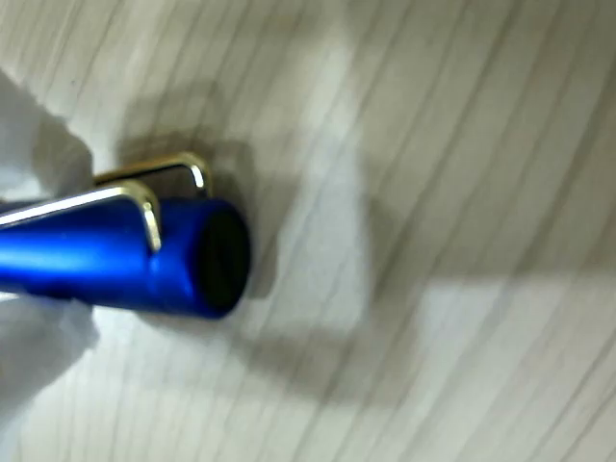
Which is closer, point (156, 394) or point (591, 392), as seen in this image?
point (591, 392)

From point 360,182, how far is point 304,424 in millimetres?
29

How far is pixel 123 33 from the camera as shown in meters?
0.06

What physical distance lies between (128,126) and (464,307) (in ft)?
0.14

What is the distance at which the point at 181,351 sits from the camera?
0.221ft

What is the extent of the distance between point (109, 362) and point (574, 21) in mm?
71

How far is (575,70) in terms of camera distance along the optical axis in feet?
0.15

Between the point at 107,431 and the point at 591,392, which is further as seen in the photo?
the point at 107,431

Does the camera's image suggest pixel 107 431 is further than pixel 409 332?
Yes

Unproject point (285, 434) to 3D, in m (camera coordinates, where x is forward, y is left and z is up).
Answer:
(0.065, 0.006, -0.023)

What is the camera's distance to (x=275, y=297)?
0.06m

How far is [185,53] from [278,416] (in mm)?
43

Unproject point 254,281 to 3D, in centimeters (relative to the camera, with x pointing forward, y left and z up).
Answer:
(6.1, 0.9, -0.4)

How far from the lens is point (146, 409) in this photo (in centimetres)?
7.2

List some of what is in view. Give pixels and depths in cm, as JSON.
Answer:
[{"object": "blue pen", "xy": [125, 255], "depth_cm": 5.4}]

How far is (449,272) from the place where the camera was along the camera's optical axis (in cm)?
5.4

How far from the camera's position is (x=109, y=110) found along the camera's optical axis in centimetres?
6.5

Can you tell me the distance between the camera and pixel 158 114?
62mm
